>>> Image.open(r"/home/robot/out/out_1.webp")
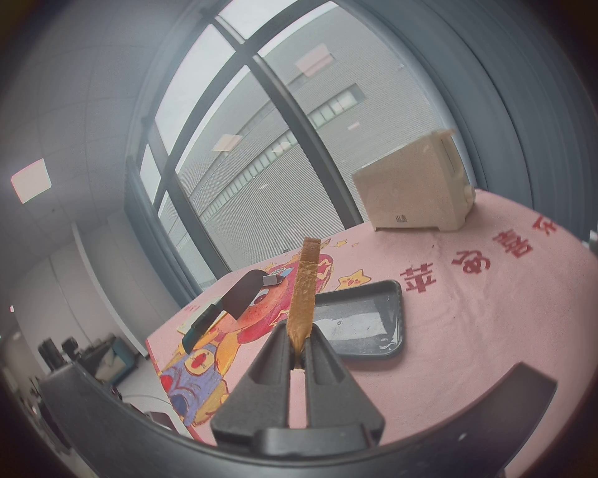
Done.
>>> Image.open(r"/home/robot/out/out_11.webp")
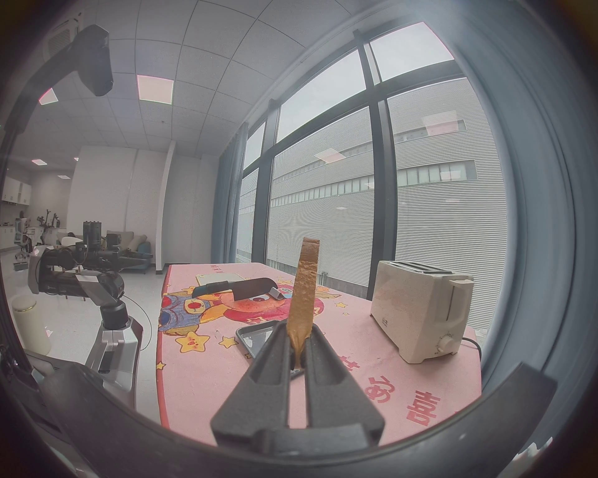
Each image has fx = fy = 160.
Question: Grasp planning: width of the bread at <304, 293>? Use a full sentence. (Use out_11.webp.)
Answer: The width across the bread at <304, 293> works out to 0.5 in.

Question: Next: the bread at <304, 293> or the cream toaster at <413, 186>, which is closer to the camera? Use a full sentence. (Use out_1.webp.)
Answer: The nearer to the camera, of the bread at <304, 293> and the cream toaster at <413, 186>, is the bread.

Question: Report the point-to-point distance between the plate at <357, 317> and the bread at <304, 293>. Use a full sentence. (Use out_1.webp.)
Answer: The vector from the plate at <357, 317> to the bread at <304, 293> has a length of 5.5 in.

